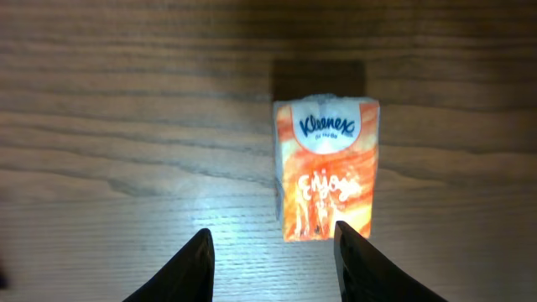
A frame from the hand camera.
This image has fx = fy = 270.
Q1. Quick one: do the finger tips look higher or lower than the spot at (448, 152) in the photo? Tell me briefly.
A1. The finger tips are lower in the photo.

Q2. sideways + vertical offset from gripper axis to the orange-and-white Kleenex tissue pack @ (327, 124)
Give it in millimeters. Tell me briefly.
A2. Move 29 millimeters right and 28 millimeters up.

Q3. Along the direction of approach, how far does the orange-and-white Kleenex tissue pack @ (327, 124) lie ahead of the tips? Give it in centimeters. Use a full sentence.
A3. Projected onto the approach axis, the distance from the fingertips to the orange-and-white Kleenex tissue pack @ (327, 124) comes to 5.2 centimeters.

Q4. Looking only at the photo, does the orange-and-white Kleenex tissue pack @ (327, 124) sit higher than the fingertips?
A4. Yes.

